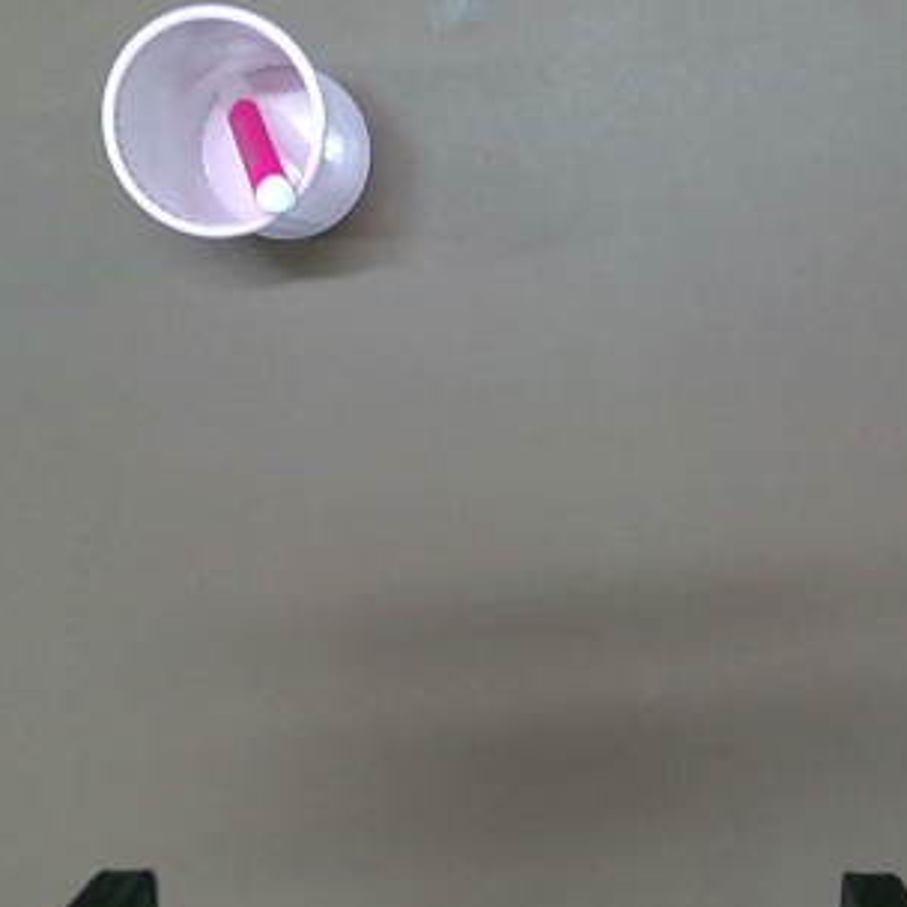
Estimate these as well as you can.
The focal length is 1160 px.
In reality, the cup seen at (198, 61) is 11.0 centimeters wide.
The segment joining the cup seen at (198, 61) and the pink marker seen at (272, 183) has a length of 10.1 centimeters.
